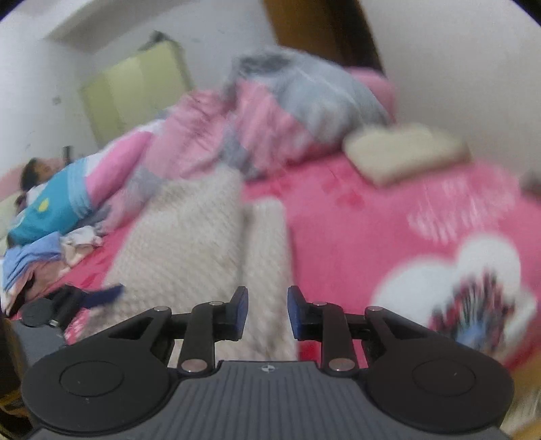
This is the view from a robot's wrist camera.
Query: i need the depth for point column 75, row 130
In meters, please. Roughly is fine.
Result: roughly 1.71 m
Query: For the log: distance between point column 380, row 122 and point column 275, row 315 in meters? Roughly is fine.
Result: roughly 0.62 m
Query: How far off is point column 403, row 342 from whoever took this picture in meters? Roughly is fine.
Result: roughly 0.06 m
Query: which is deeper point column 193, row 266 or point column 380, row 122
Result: point column 380, row 122
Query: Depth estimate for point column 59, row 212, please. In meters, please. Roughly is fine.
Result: roughly 0.69 m
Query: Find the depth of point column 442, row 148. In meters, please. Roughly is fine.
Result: roughly 0.39 m
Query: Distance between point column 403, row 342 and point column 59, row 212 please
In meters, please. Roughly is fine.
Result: roughly 1.03 m
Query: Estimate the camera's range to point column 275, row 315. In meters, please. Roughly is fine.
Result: roughly 0.22 m
